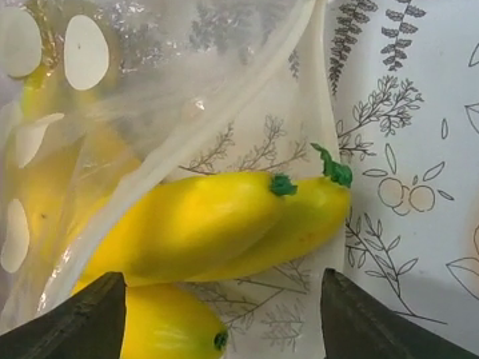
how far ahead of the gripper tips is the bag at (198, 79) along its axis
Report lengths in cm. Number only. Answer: 10.6
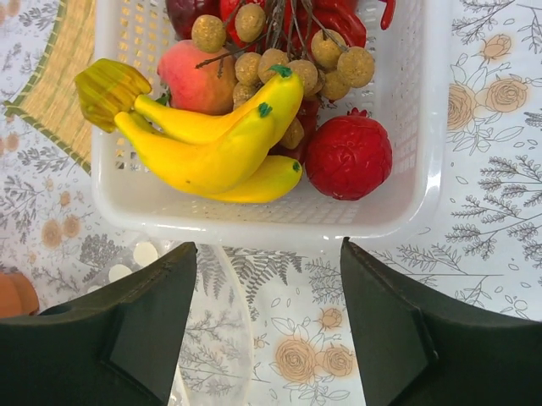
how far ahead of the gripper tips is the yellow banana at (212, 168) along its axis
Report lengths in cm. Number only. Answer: 7.9
